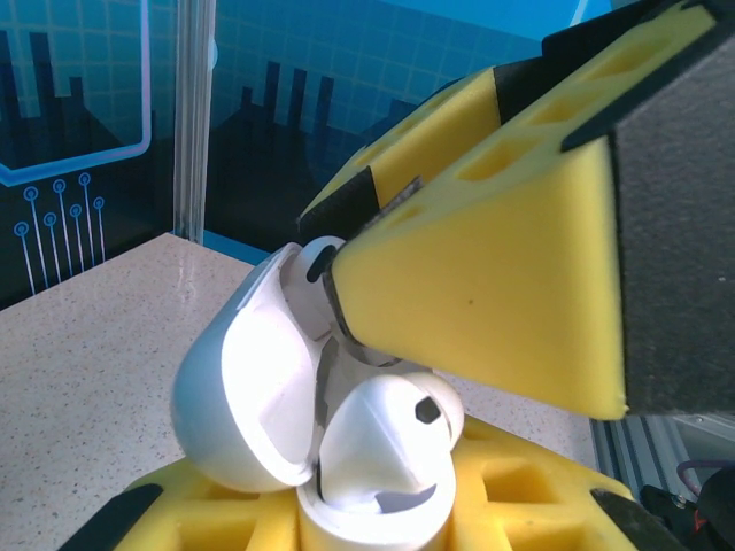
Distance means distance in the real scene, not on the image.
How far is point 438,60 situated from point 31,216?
53.7cm

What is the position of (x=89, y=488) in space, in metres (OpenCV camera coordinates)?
(-0.231, 0.177, 0.366)

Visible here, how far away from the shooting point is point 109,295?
0.58 m

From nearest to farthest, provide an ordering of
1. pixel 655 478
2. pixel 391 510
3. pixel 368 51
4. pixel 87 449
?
pixel 391 510
pixel 87 449
pixel 655 478
pixel 368 51

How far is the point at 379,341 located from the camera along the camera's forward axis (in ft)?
0.22

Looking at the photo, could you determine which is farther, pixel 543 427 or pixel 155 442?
pixel 543 427

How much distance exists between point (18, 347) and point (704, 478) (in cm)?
79.7

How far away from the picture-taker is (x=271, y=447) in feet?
0.20

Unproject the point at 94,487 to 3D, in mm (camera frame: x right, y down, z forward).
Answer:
(-227, 177, 368)

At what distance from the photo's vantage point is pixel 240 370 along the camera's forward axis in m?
0.06

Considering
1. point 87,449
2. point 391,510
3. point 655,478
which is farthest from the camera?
point 655,478

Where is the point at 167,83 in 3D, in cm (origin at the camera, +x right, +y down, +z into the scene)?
(-29.5, -28.3, 65.3)

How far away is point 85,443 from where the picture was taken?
400 mm

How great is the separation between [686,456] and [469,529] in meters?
0.66

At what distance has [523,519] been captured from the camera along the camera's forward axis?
2.44 inches

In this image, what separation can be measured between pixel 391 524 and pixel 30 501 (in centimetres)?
42.0

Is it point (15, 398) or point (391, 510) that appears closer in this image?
point (391, 510)

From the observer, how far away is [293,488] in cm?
6.9

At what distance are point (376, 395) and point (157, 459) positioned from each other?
0.42 meters

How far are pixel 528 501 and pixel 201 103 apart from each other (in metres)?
0.75

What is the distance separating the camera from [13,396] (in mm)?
425

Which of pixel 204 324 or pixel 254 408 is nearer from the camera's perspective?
pixel 254 408

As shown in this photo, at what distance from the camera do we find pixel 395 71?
23.71 inches
